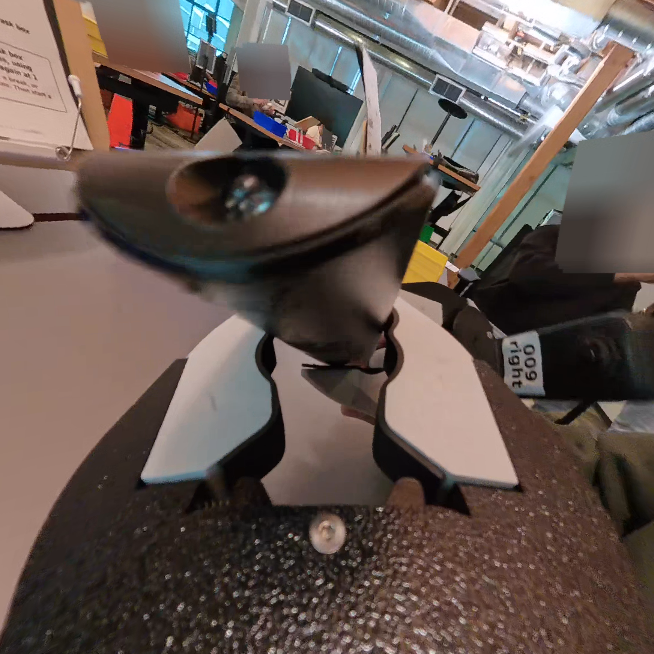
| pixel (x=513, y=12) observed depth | 321.4 cm |
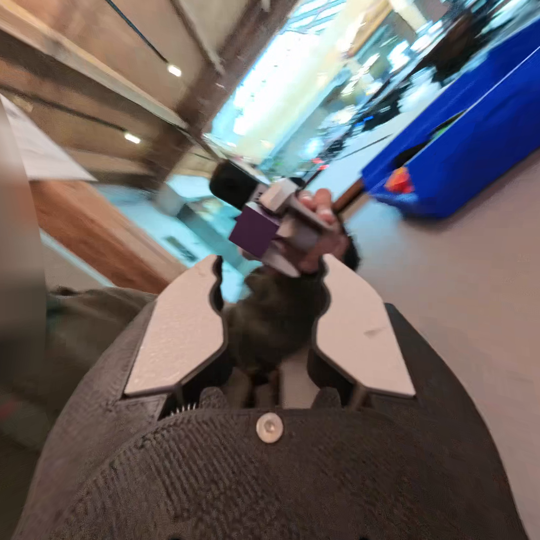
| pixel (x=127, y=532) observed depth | 3.7 cm |
